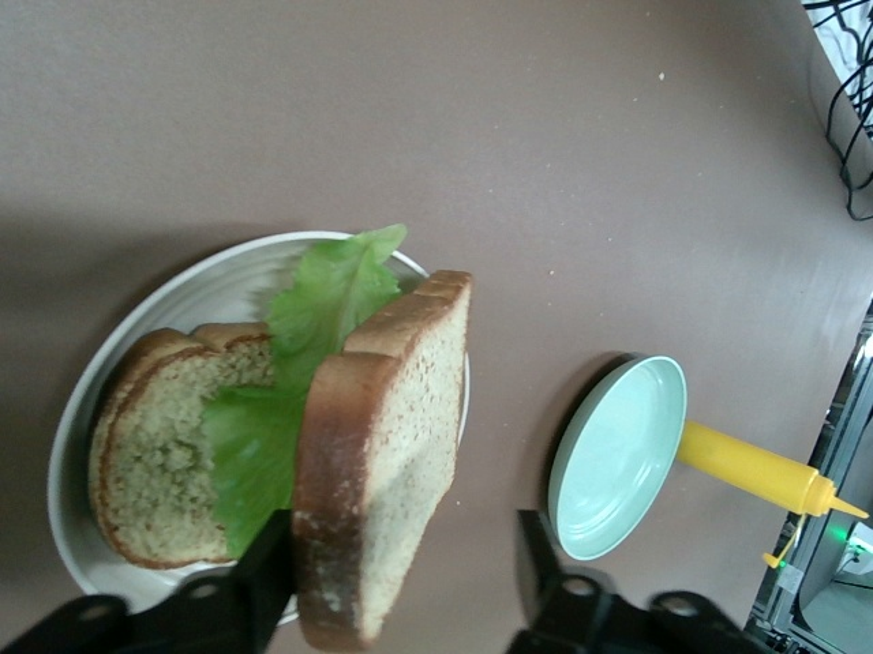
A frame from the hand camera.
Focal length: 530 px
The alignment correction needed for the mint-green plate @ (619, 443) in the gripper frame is 0.18m to the right and 0.08m down.
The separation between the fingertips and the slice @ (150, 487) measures 0.11m.
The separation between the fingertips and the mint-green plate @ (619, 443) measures 0.40m.
